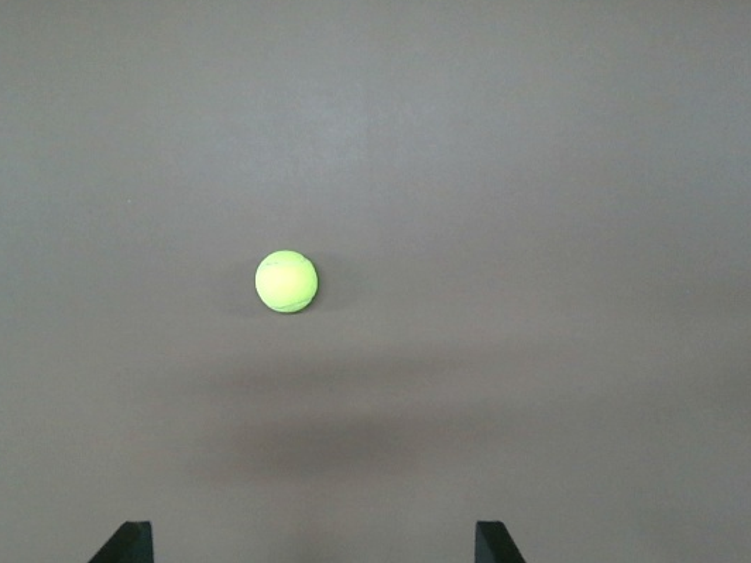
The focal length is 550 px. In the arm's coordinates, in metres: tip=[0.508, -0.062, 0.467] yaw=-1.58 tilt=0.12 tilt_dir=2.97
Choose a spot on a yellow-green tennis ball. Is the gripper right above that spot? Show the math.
Yellow-green tennis ball: at (284, 278)
Spot straight below the gripper: (348, 293)
Error right in the image ≈ -0.066 m
Error up in the image ≈ 0.022 m
Image right, in the arm's axes = (cos(yaw), sin(yaw)) = (cos(-1.58), sin(-1.58)) = (-0.009, -1.000)
Image up, in the arm's axes = (-sin(yaw), cos(yaw)) = (1.000, -0.009)
Move = error right × image right + error up × image up = -0.066 × (-0.009, -1.000) + 0.022 × (1.000, -0.009) = (0.023, 0.066) m
New position = tip + move = (0.508, -0.062) + (0.023, 0.066) = (0.531, 0.004) m
Length of the move = √(0.023² + 0.066²) = 0.070 m
Lined up (within 0.02 m)? 0.070 ≥ 0.02, so no
